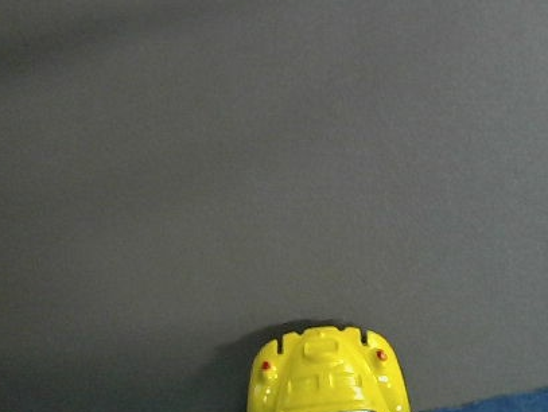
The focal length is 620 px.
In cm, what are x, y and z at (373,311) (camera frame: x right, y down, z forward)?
(3.1, 3.3, 19.2)

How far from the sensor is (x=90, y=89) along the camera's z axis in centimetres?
18.7

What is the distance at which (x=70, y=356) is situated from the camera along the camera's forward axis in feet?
0.652

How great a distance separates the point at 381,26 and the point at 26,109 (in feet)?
0.352

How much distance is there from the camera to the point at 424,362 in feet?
0.634

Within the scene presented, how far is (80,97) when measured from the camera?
18.8 cm

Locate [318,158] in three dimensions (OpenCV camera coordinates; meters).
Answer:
(0.013, -0.014, 0.187)

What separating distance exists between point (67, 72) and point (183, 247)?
0.061m

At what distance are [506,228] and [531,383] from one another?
0.051 metres

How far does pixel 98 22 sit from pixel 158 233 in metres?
0.064

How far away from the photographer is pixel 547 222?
0.185 meters

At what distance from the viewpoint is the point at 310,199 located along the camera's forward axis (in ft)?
0.618

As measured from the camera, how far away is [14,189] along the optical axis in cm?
19.2

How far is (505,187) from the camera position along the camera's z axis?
0.185 m

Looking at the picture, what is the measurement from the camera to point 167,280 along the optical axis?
19.4 centimetres

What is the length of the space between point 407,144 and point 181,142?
0.222ft

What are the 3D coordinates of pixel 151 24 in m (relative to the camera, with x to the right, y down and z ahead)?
(-0.035, -0.053, 0.184)
